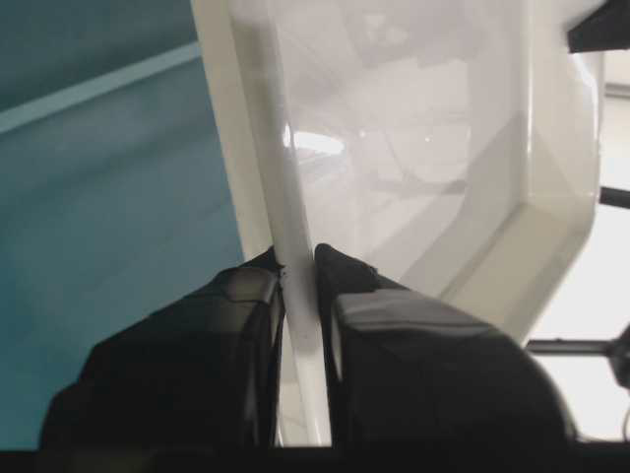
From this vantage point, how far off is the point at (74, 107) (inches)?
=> Estimated at 17.1 in.
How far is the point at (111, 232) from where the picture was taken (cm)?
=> Roughly 48.2 cm.
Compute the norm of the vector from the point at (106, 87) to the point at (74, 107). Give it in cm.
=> The distance is about 3.1 cm.
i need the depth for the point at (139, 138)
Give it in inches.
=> It's 18.9 in away.
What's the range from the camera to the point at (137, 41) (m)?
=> Close to 0.462 m.
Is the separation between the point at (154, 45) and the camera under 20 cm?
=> No
